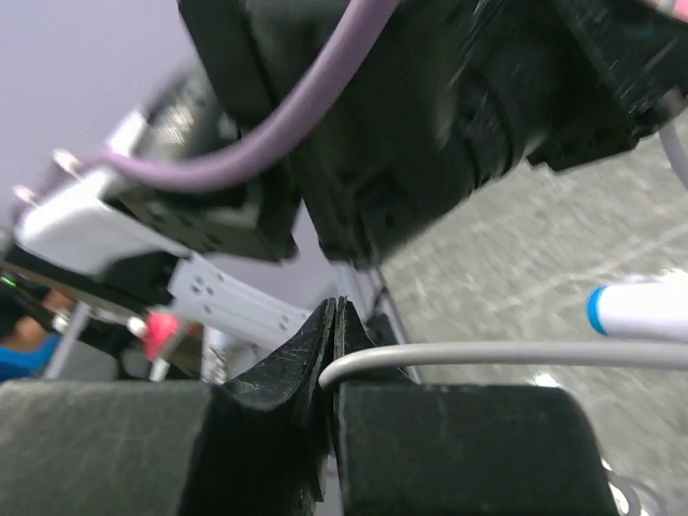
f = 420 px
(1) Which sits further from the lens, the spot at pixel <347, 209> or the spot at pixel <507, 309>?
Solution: The spot at pixel <507, 309>
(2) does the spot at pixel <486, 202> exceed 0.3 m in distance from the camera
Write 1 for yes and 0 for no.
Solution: 1
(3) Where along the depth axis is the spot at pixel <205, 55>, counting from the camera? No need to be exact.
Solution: Approx. 0.11 m
